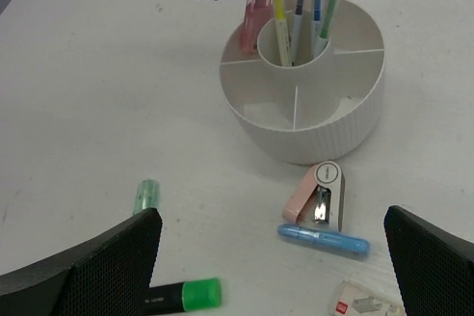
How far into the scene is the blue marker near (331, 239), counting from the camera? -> Approximately 333 mm.
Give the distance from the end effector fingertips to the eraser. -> That's about 206 mm.
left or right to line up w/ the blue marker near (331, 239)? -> Right, that's it.
